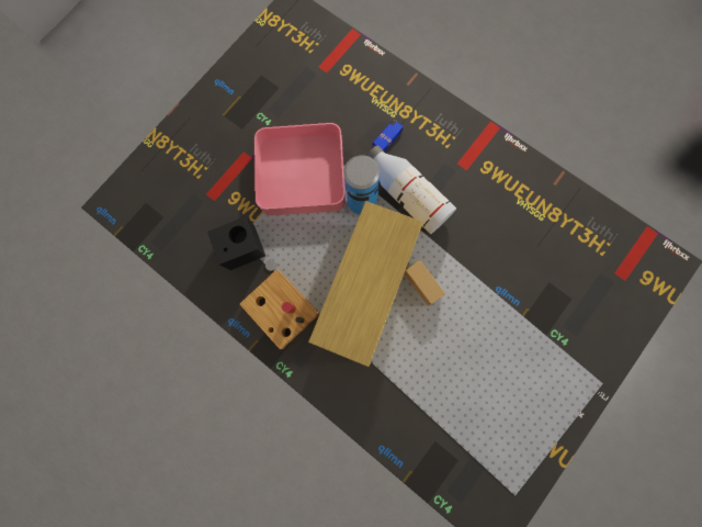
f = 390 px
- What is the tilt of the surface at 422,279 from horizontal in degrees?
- 1°
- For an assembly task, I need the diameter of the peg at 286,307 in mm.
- 16mm
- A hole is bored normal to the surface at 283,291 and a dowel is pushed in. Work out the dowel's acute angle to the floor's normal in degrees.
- 0°
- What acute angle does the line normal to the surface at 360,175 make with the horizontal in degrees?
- 90°
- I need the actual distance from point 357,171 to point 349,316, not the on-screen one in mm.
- 211mm
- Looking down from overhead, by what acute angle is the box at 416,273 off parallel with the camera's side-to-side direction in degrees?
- 55°
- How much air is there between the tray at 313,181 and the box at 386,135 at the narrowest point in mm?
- 55mm
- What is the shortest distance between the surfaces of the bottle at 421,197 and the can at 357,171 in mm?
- 12mm
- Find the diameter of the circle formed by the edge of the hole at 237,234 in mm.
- 30mm
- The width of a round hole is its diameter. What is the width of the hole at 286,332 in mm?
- 16mm
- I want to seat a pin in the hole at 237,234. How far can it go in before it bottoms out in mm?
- 34mm
